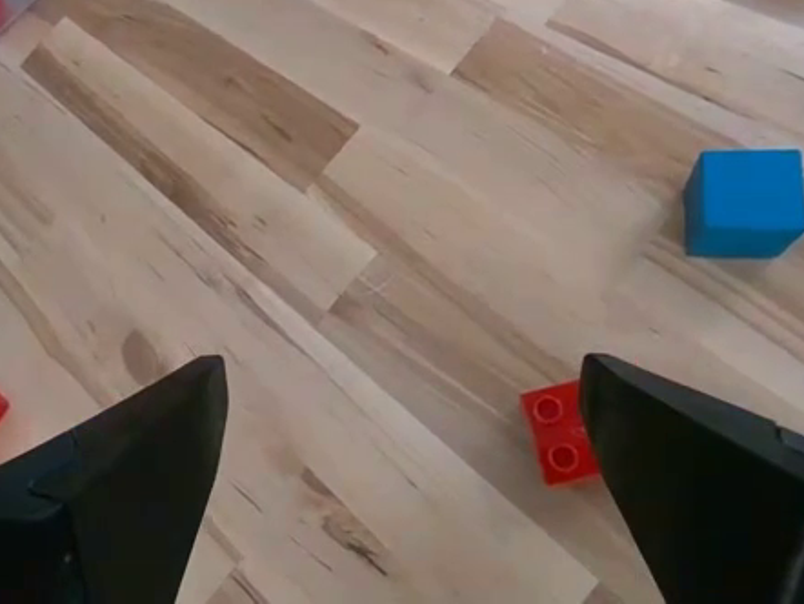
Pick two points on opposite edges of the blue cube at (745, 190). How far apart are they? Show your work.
Actual span ≈ 4.0 cm
Opposite edges: (745, 150), (745, 259)
Span in the image = 259 − 150 = 109 px
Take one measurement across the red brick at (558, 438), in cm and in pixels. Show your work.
Actual span ≈ 3.2 cm
Opposite edges: (546, 386), (569, 483)
Span in the image = √((569 − 546)² + (483 − 386)²) = 100 px
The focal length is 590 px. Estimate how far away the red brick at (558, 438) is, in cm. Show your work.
Depth = focal length × actual span ÷ span in the image = 590 × 3.2 ÷ 100 = 18.9 cm
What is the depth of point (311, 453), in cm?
24.2
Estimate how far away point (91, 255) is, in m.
0.309
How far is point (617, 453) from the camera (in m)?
0.094
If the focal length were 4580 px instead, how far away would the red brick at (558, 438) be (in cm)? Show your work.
Depth = focal length × actual span ÷ span in the image = 4580 × 3.2 ÷ 100 = 146.6 cm
